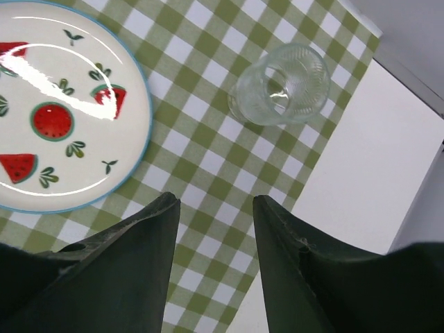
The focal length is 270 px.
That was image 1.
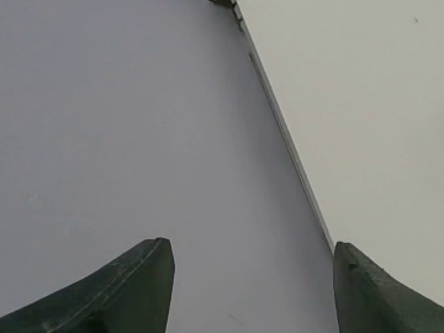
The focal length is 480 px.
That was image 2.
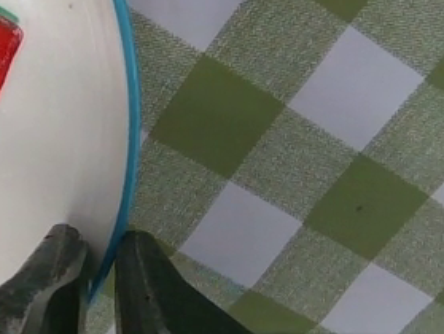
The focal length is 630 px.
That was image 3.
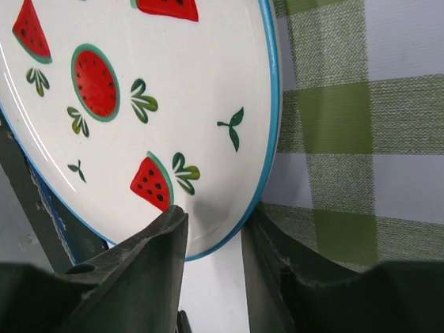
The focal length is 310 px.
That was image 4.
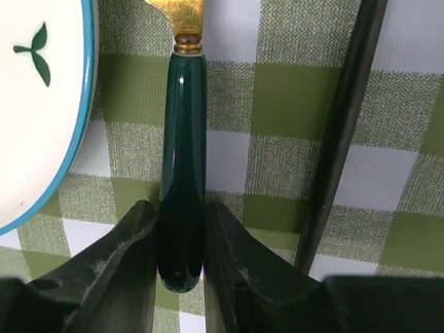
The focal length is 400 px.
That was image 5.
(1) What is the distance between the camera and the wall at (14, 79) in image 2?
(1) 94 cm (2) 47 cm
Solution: 2
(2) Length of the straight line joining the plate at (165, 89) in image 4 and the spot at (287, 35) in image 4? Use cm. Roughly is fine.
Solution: 6 cm.
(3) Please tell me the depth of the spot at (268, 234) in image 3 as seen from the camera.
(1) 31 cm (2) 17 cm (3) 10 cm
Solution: 2
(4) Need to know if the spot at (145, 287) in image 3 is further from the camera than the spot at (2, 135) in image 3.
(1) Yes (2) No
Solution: 2
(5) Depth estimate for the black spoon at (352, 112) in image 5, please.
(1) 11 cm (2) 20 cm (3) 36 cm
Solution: 1
